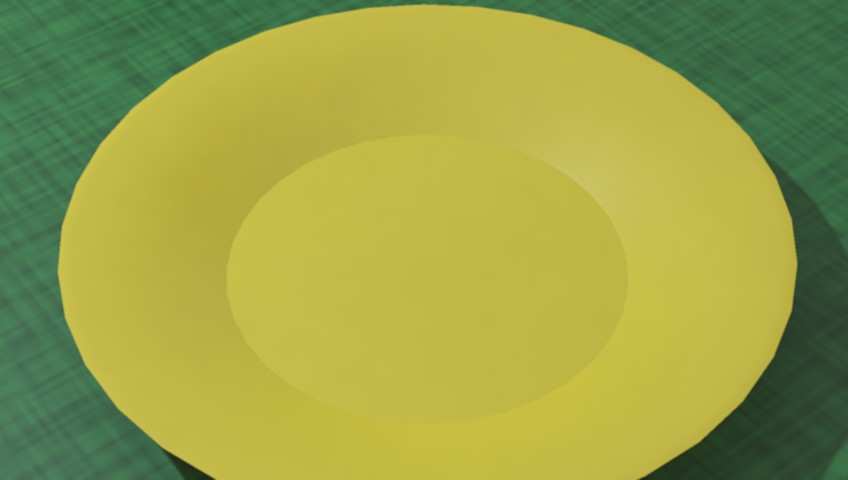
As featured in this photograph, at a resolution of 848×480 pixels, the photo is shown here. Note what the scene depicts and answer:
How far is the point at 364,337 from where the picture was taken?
36.3 cm

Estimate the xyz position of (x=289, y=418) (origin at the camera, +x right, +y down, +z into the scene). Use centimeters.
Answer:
(-2.9, 3.8, 34.0)

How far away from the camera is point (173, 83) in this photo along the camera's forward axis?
40.6 centimetres

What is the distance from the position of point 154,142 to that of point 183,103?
0.050 ft

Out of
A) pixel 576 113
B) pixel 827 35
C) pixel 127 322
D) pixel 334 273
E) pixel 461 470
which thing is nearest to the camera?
pixel 461 470

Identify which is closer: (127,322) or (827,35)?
(127,322)

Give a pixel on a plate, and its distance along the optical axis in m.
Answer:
(427,254), 0.382 m

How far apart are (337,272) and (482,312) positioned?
0.037 metres

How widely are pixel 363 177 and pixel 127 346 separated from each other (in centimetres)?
8.4

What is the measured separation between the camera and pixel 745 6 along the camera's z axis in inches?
18.08

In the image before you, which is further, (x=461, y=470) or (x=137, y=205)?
(x=137, y=205)

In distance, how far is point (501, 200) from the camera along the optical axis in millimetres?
395

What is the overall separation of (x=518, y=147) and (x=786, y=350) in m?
0.089

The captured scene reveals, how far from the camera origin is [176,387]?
340 millimetres

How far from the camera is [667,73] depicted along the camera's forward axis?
1.339ft

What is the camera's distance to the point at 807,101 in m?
0.429

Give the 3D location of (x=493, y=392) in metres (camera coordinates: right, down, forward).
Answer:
(0.015, 0.034, 0.351)

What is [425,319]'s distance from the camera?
367 mm
